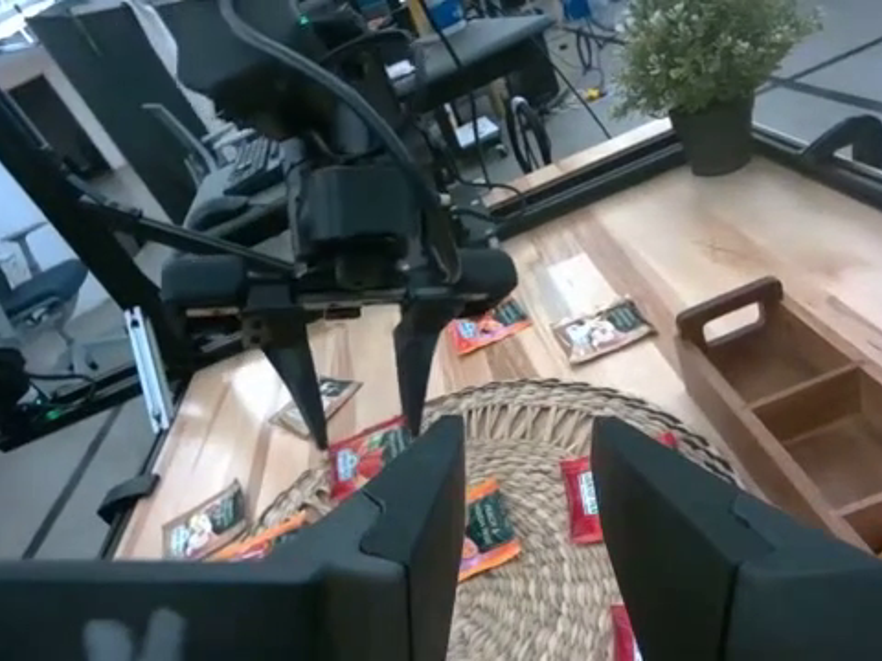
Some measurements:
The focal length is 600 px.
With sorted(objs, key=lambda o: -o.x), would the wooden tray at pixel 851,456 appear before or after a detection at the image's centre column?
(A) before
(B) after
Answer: A
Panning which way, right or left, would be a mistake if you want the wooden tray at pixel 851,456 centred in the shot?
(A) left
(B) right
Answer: A
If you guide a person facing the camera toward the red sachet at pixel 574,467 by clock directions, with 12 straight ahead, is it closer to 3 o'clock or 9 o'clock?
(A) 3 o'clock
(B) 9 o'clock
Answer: B
